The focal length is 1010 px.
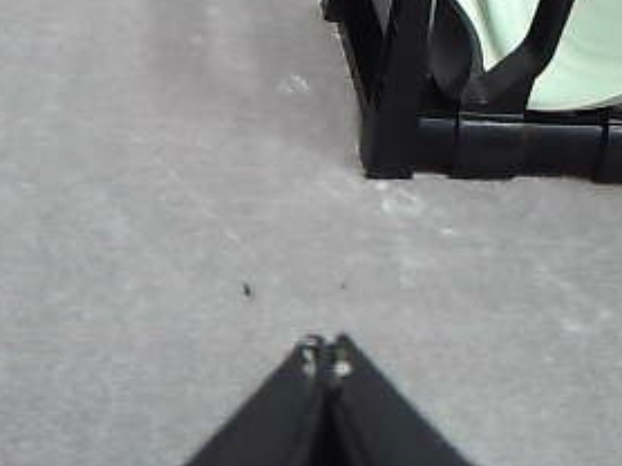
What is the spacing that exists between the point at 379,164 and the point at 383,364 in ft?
0.272

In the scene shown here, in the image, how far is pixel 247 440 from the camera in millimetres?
102

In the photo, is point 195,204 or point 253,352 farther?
point 195,204

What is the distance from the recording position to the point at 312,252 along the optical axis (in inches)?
12.05

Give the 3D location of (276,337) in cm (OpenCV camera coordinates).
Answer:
(-0.9, 2.8, 27.8)

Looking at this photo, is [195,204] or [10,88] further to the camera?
[10,88]

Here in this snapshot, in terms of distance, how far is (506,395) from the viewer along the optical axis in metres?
0.272

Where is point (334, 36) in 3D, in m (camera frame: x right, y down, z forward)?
(0.010, -0.079, 0.406)

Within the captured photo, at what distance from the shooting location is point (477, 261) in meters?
0.313

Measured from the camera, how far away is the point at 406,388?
0.887ft

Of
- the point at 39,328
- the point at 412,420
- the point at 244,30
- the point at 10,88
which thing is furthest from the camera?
the point at 244,30

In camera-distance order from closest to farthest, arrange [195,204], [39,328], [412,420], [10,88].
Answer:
[412,420] < [39,328] < [195,204] < [10,88]

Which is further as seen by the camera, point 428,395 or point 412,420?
point 428,395

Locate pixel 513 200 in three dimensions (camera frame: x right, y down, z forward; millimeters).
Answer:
(68, -11, 340)

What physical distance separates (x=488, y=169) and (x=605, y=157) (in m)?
0.041

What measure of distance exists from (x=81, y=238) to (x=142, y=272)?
0.072 ft

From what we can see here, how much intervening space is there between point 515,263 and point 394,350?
0.058 meters

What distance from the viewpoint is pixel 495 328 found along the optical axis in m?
0.292

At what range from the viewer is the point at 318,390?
0.114 meters

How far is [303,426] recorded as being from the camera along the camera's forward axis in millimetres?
106

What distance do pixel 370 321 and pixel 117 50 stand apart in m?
0.155

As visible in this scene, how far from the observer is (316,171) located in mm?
337

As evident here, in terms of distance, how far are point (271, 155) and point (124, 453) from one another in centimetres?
12.7
